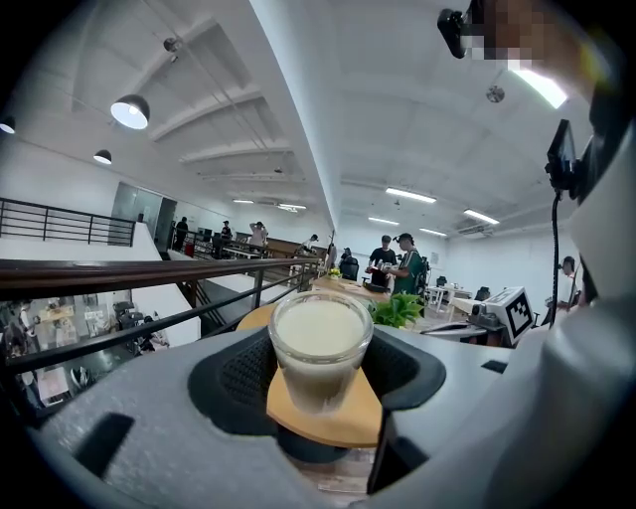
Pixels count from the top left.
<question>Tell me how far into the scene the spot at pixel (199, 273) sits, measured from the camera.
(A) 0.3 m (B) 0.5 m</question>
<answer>B</answer>
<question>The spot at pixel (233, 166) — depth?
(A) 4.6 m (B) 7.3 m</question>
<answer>A</answer>
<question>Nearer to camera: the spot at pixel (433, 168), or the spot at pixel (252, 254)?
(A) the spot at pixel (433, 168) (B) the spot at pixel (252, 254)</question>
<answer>A</answer>
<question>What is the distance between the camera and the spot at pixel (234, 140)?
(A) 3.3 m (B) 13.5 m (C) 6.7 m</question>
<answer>A</answer>
